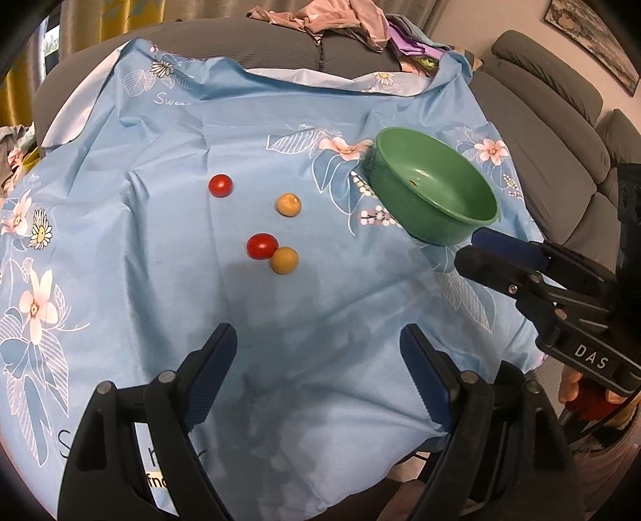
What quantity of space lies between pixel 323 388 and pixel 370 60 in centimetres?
76.1

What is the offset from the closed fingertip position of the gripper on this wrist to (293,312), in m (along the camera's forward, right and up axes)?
(0.081, -0.024, -0.010)

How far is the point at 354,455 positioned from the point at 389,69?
0.85 metres

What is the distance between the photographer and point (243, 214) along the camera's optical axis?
0.26 metres

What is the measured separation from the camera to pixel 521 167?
1.773 feet

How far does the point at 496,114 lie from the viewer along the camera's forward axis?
562mm

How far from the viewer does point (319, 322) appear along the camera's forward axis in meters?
0.21

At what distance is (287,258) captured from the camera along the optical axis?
221mm

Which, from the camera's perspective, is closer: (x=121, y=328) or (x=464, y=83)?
(x=121, y=328)

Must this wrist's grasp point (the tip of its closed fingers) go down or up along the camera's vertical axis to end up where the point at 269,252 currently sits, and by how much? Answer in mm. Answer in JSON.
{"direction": "up", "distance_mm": 44}

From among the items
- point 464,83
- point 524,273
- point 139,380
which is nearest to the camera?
point 524,273

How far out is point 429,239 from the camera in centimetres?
29.1

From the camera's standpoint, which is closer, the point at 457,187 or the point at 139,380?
the point at 139,380

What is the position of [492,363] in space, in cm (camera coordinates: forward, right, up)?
(22.2, 20.4, -12.2)

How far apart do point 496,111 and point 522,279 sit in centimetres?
86.3

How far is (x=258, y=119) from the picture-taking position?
1.255ft

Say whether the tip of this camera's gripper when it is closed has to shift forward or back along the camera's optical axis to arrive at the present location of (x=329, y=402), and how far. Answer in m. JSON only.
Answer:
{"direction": "forward", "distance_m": 0.034}

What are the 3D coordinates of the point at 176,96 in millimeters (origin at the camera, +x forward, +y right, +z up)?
(368, -312, 354)

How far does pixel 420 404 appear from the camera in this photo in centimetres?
18.7

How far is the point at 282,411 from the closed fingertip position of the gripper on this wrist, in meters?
0.08

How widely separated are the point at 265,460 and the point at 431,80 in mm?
897

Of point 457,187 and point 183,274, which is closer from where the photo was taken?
point 183,274

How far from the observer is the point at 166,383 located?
63mm

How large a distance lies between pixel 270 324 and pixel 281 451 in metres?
0.11

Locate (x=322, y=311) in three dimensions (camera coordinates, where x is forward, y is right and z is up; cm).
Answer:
(21.7, 0.1, -4.5)

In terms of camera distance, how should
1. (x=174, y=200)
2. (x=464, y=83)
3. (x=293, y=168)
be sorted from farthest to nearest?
(x=464, y=83) → (x=293, y=168) → (x=174, y=200)

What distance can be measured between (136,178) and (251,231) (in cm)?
16.5
